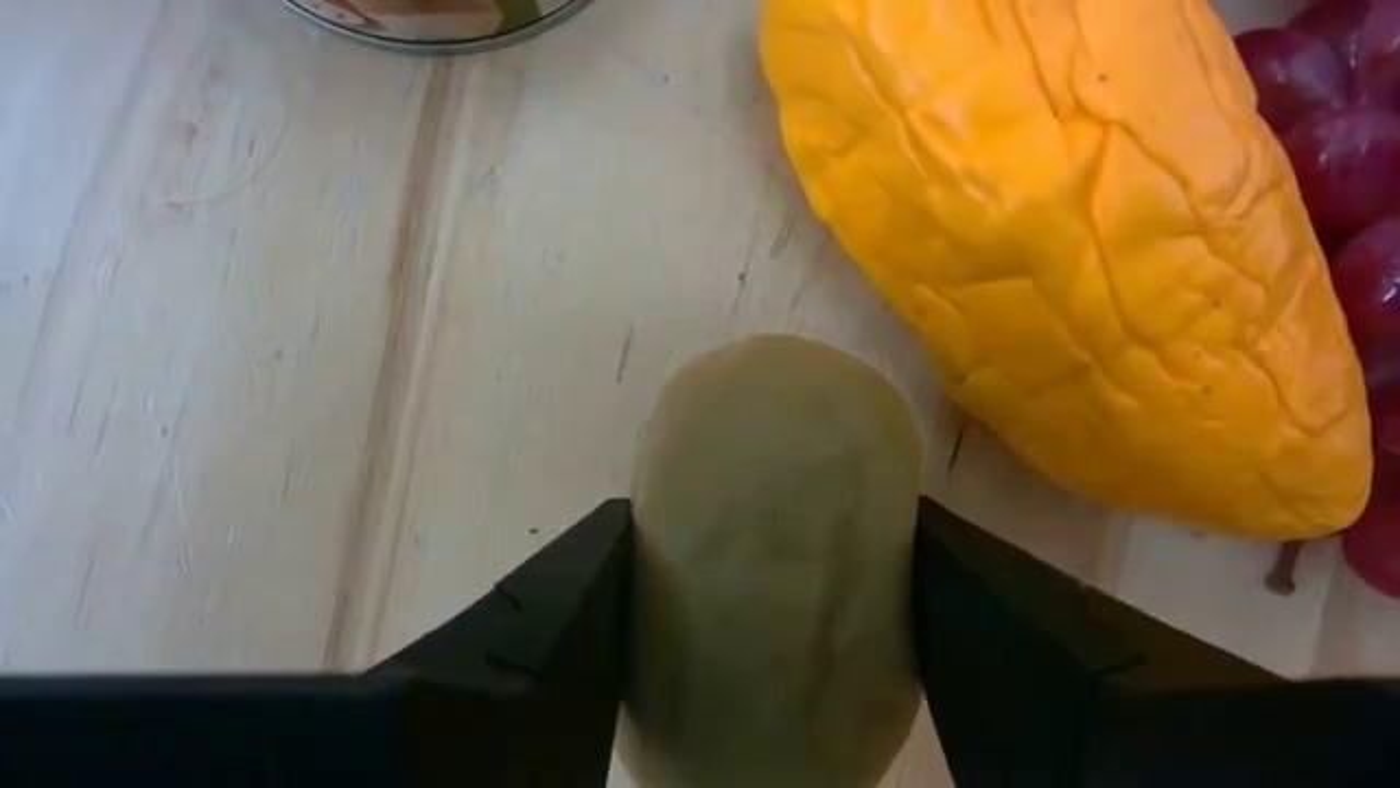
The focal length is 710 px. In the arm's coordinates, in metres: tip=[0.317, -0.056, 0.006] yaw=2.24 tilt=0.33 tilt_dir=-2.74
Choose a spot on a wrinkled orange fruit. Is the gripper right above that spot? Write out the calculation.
Wrinkled orange fruit: at (1072, 241)
Going straight down, the gripper lands at: (771, 524)
Offset right in the picture ≈ 0.032 m
Offset up in the picture ≈ 0.039 m
Picture right, in the arm's axes = (cos(yaw), sin(yaw)) = (cos(2.24), sin(2.24)) = (-0.620, 0.784)
Picture up, in the arm's axes = (-sin(yaw), cos(yaw)) = (-0.784, -0.620)
Move = offset right · picture right + offset up · picture up = 0.032 · (-0.620, 0.784) + 0.039 · (-0.784, -0.620) = (-0.050, 0.001) m
New position = tip + move = (0.317, -0.056) + (-0.050, 0.001) = (0.267, -0.055) m
Length of the move = √((-0.050)² + 0.001²) = 0.050 m
Lined up (within 0.02 m)? 0.050 ≥ 0.02, so no
